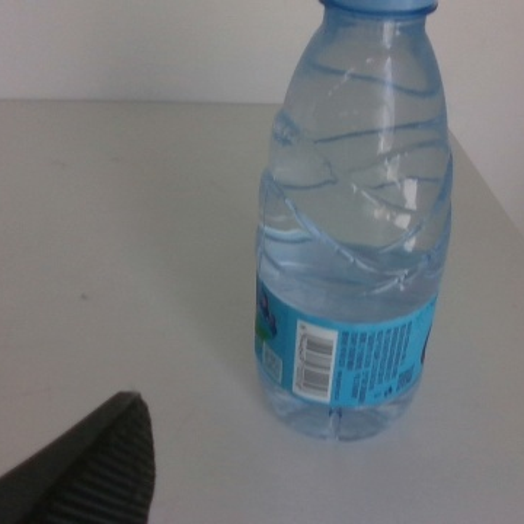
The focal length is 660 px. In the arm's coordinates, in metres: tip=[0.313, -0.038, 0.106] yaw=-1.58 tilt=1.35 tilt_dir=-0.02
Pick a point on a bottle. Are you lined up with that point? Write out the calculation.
Bottle: at (374, 80)
Where the gripper would land if lowered straight down: below the image
Error right in the image ~ 0.006 m
Error up in the image ~ 0.102 m
Image right, in the arm's axes = (cos(yaw), sin(yaw)) = (cos(-1.58), sin(-1.58)) = (-0.009, -1.000)
Image up, in the arm's axes = (-sin(yaw), cos(yaw)) = (1.000, -0.009)
Move = error right * image right + error up * image up = 0.006 * (-0.009, -1.000) + 0.102 * (1.000, -0.009) = (0.102, -0.007) m
Target = tip + move = (0.313, -0.038) + (0.102, -0.007) = (0.415, -0.045) m
Length of the move = sqrt(0.102**2 + (-0.007)**2) = 0.102 m
Lined up (within 0.02 m)? 0.102 >= 0.02, so no
